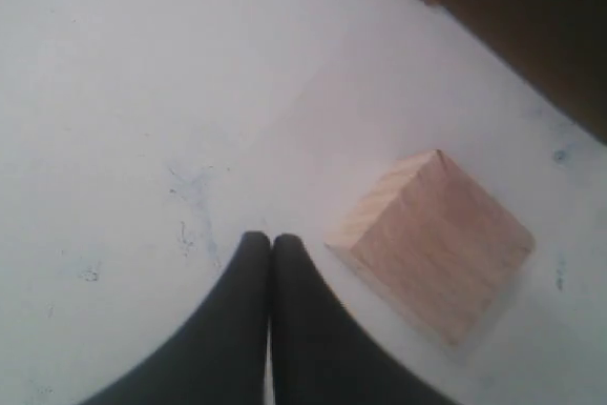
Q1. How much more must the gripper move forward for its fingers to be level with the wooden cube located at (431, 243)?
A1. roughly 85 millimetres

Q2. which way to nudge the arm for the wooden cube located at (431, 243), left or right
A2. right

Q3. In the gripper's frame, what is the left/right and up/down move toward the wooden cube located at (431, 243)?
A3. right 68 millimetres, then down 46 millimetres

